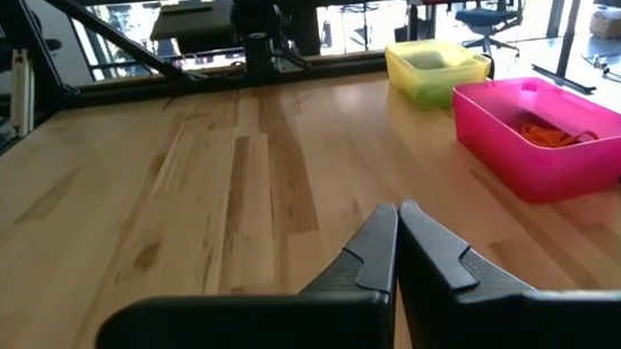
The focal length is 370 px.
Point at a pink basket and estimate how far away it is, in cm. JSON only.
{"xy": [550, 175], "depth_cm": 33.8}
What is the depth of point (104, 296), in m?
0.28
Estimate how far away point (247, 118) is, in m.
0.58
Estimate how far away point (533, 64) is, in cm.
340.5
